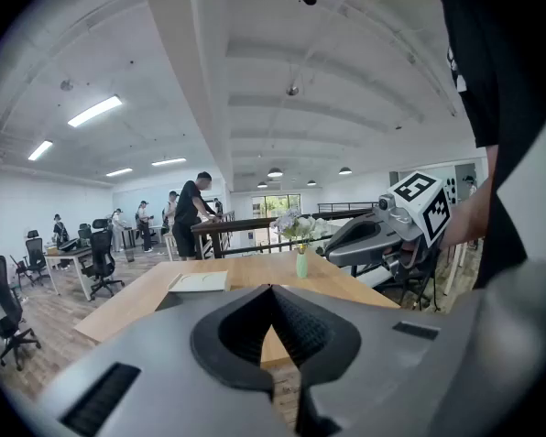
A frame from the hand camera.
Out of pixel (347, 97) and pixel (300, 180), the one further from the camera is pixel (300, 180).
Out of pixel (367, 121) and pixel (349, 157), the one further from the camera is pixel (349, 157).
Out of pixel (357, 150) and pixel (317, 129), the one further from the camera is pixel (357, 150).
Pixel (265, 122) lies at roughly 11.9 feet from the camera.
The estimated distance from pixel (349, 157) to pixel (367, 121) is 6.8 feet.
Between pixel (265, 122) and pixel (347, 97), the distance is 7.9 feet.
